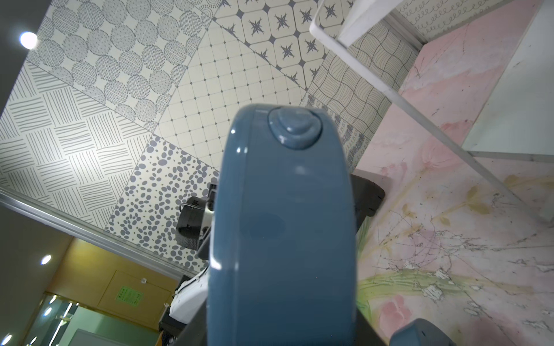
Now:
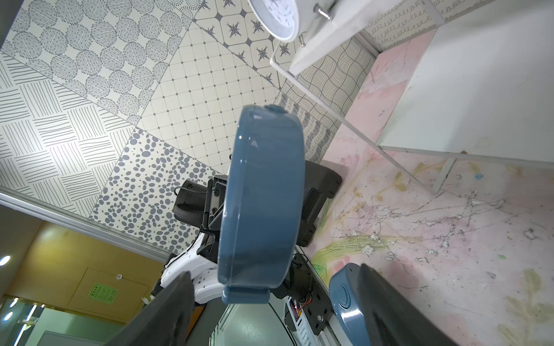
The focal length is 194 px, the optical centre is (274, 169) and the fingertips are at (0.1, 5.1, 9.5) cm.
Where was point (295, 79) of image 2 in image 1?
[347, 52]
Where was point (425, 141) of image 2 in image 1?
out of view
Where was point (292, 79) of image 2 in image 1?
[343, 52]
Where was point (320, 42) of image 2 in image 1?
out of view
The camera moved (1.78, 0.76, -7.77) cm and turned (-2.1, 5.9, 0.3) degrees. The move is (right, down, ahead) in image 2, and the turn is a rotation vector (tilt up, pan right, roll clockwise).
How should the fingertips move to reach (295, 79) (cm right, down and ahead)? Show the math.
Match in image 1: (347, 52)
Lens distortion: small
Corrected for the turn = (347, 52) rotated by (2.1, -5.9, -0.3) degrees = (326, 46)
Shift in y = 46 - 79 = -33 px
Pixels from centre = 46 - 169 = -123 px
Depth = (focal length * move down - pixels from centre * move ahead) / shift = (194 * 0.76 - (-123) * (-7.77)) / (-33) = (147.44 - 955.71) / (-33) = -808.27 / (-33) = 24.5 cm
Right of the camera ~ 2.6 cm
Down from the camera ~ -10.6 cm
From the fingertips = (right, down, depth) - fingertips = (2.6, -10.6, 24.5) - (0.1, 5.1, 9.5) = (2.5, -15.7, 15.0) cm
Between the fingers? no
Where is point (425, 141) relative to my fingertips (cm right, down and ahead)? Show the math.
Match in image 1: out of view, so can't triangulate
Estimated depth ~ 23.1 cm
Right of the camera ~ 18.0 cm
Down from the camera ~ -3.1 cm
From the fingertips = (right, down, depth) - fingertips = (18.0, -3.1, 23.1) - (0.1, 5.1, 9.5) = (17.9, -8.2, 13.6) cm
Between the fingers? no
